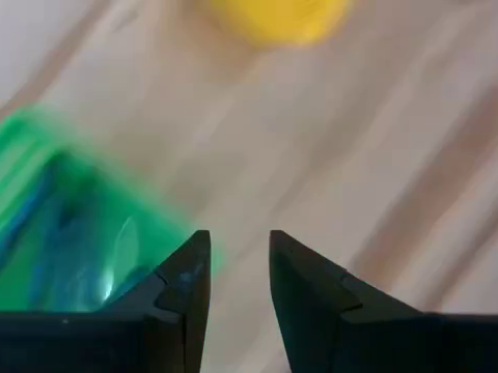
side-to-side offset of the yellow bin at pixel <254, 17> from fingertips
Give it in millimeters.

right 14

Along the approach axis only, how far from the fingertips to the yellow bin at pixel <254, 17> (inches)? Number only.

4.5

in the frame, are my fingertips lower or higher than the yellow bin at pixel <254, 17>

lower

